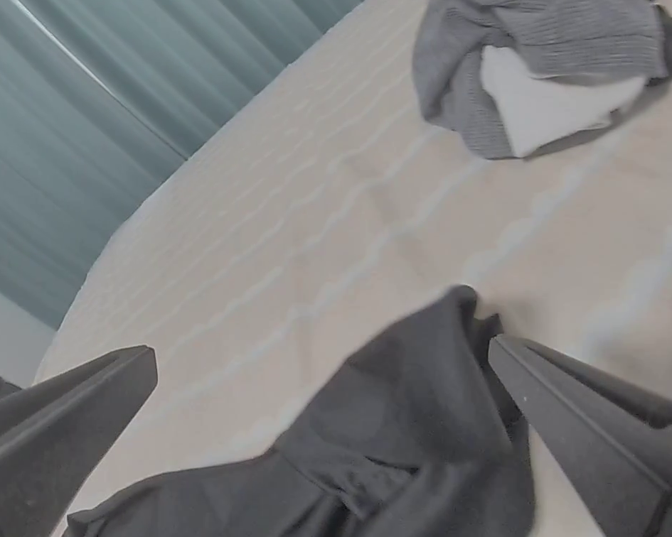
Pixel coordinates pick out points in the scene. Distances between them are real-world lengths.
The distance of pixel (414,103) from pixel (506,259) is about 9 inches.
The distance of pixel (574,276) from pixel (269,43) is about 54 inches.
The distance of pixel (16,251) from pixel (199,345) is about 81 inches.
The estimated depth of pixel (16,251) from the camera is 65 inches.
The estimated depth of pixel (574,276) from the camera is 7 inches.
Pixel (199,345) and pixel (506,259) differ in depth, and the closer of them is pixel (506,259).
